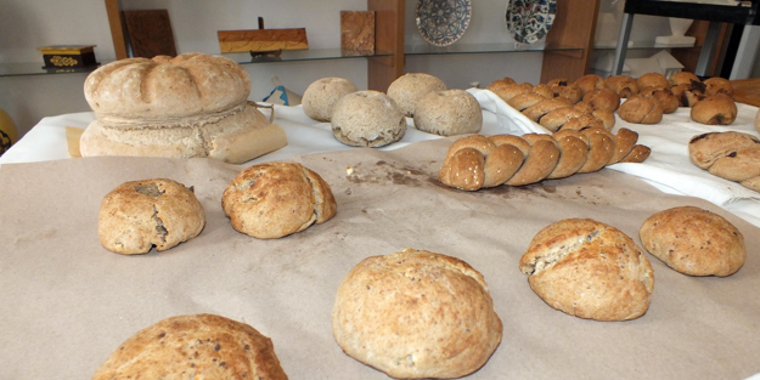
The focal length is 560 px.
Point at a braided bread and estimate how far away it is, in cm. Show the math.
Position in the image: (535, 157)
Endpoints: (440, 169), (647, 147)
Span in pixels = sqrt((647 - 440)^2 + (169 - 147)^2) = 208 px
Actual span ≈ 26.4 cm
Depth = focal length * actual span / span in pixels = 560 * 26.4 / 208 = 71.1 cm
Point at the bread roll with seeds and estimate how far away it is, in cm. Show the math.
Position in the image: (589, 271)
Endpoints: (528, 248), (651, 294)
Span in pixels = sqrt((651 - 528)^2 + (294 - 248)^2) = 131 px
Actual span ≈ 11.9 cm
Depth = focal length * actual span / span in pixels = 560 * 11.9 / 131 = 50.9 cm
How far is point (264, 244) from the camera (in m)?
0.586
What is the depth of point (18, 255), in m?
0.555
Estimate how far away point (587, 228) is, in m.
0.535
